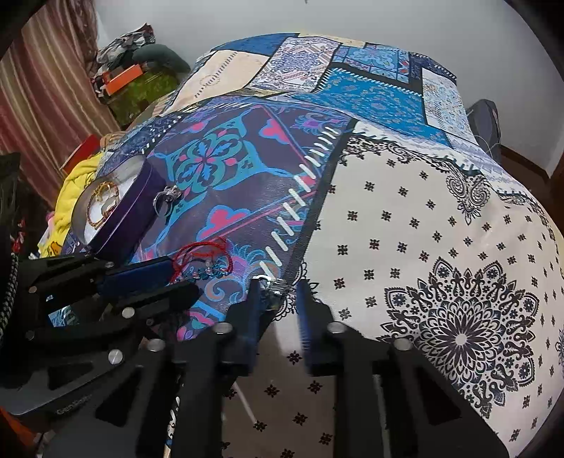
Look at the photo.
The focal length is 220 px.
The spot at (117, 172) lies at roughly 6.6 inches from the camera.
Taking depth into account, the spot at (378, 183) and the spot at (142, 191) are 6.8 inches apart.
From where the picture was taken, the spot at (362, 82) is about 14.3 inches away.
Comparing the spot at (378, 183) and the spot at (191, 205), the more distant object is the spot at (191, 205).
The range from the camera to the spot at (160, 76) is 44.6 inches.
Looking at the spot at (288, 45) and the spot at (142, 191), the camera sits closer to the spot at (142, 191).
